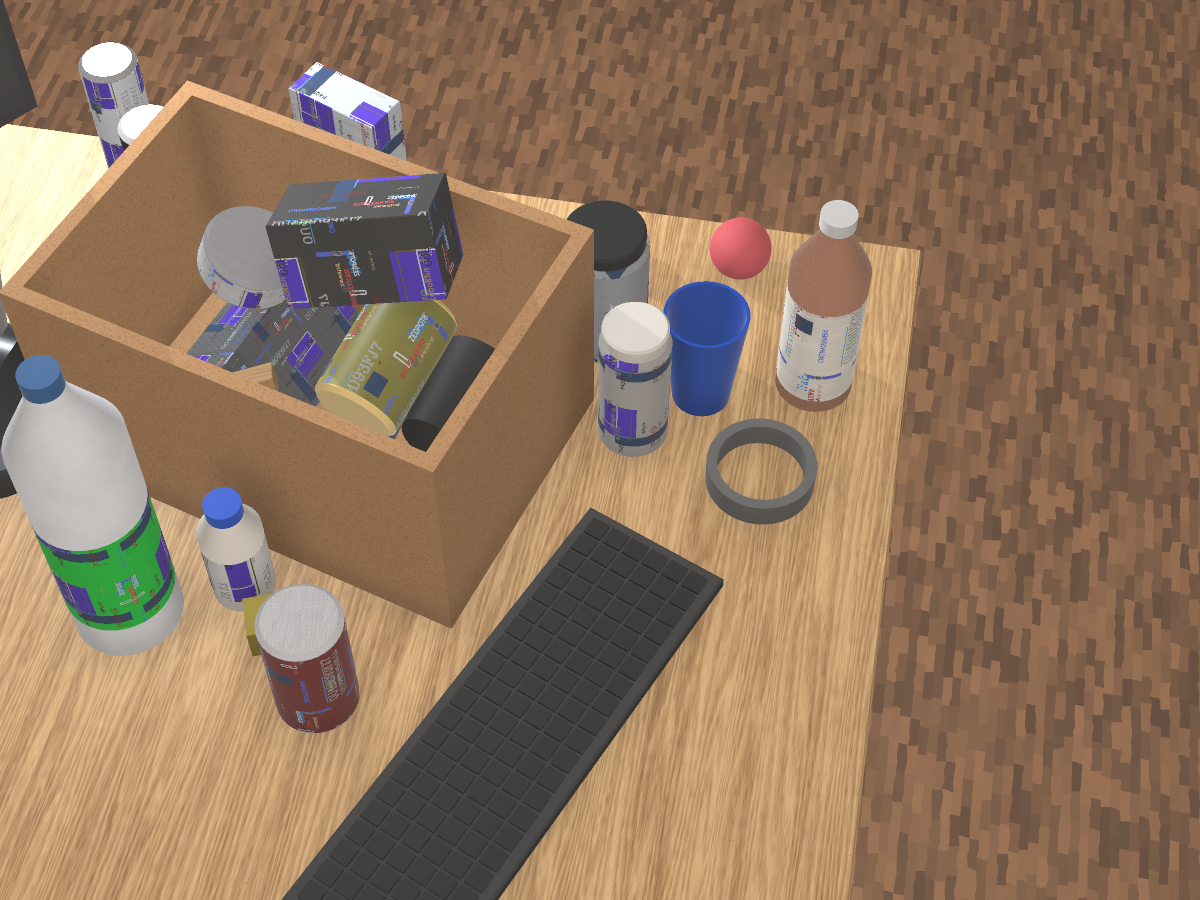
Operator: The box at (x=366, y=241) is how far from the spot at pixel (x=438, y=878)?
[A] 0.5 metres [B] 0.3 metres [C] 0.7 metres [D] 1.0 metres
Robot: [A] 0.5 metres
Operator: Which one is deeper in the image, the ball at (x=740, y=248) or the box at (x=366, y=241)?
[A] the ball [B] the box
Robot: [A] the ball
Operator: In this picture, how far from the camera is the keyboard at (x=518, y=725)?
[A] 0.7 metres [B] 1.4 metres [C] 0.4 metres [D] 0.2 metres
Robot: [B] 1.4 metres
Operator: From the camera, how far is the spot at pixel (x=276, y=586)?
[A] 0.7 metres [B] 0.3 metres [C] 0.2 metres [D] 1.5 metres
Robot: [D] 1.5 metres
